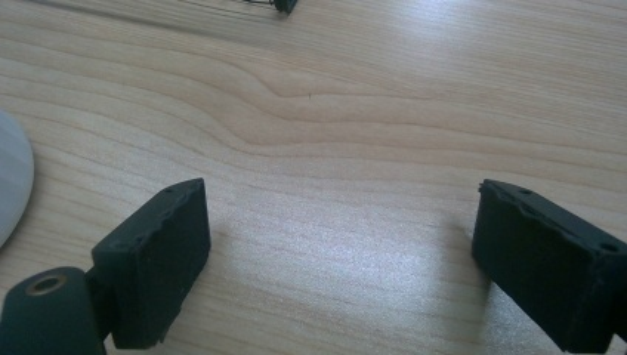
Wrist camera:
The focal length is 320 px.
measured depth of the point at (192, 269) (m)	0.079
relative depth the point at (25, 27) wrt the point at (577, 139) (m)	0.030
true distance the point at (330, 336) to the point at (577, 139) (m)	0.116
the point at (438, 89) distance from viewpoint (m)	0.133
camera range gap the point at (425, 238) over the point at (509, 268) (m)	0.028
depth of the point at (330, 336) (m)	0.091
